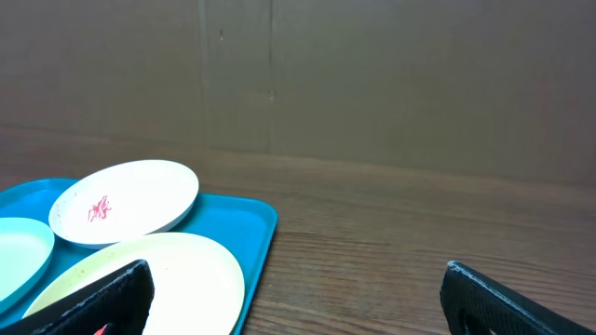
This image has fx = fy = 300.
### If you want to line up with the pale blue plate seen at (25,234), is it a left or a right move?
Left.

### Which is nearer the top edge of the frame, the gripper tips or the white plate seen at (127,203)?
The white plate seen at (127,203).

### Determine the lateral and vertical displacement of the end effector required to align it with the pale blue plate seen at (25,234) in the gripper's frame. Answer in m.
Left: 0.338m and down: 0.161m.

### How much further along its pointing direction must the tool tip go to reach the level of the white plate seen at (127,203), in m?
Approximately 0.307m.

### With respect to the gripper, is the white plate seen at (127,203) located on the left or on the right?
Left.

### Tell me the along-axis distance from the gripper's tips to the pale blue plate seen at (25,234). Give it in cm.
Approximately 23.0cm.

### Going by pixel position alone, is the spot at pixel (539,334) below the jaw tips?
Yes.

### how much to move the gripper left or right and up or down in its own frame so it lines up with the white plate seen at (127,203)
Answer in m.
Left: 0.250m and down: 0.162m.

